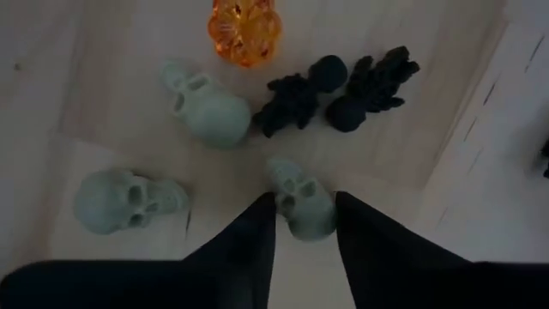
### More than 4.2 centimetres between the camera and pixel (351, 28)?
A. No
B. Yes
B

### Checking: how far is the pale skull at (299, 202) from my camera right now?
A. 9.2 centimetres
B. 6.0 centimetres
A

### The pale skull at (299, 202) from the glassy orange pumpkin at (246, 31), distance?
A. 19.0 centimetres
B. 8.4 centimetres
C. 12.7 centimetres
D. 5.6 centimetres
D

